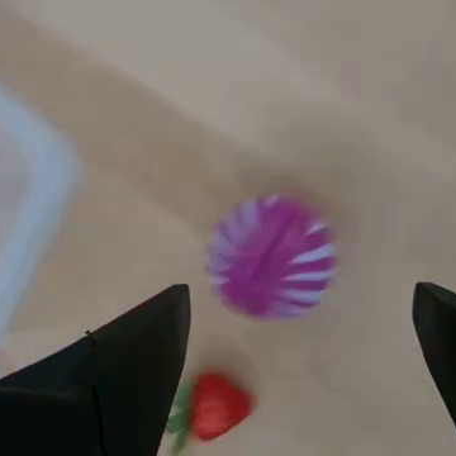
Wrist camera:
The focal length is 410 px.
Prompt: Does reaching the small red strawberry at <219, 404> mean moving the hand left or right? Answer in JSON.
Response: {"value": "left"}

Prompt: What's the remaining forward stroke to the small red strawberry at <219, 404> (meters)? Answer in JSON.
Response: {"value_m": 0.059}

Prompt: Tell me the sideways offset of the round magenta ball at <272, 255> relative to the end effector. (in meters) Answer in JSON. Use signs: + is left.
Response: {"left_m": 0.006}

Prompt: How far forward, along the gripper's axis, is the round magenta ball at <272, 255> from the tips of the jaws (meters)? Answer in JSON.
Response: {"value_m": 0.054}

